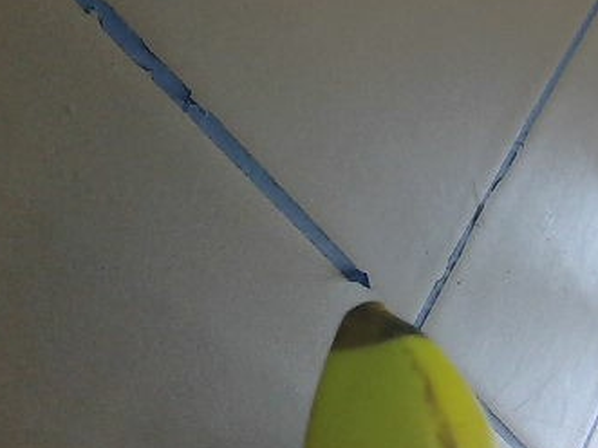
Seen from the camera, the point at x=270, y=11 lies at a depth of 44 cm.
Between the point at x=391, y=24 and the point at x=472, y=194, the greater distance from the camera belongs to the point at x=472, y=194.
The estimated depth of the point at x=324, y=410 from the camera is 15 cm.
